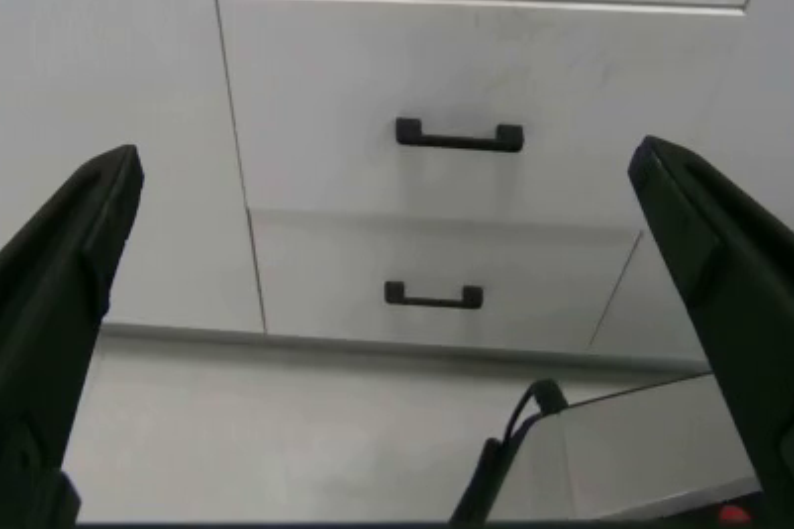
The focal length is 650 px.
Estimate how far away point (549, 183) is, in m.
0.555
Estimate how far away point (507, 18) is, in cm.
45.7
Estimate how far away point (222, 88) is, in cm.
51.1
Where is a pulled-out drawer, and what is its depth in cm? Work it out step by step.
Position in the image: (367, 280)
Edges: (259, 275), (611, 292)
Size in the image = sqrt((611 - 259)^2 + (292 - 275)^2) = 352 px
Physical size ≈ 35.9 cm
Distance = focal length * physical size / size in the image = 650 * 35.9 / 352 = 66.3 cm
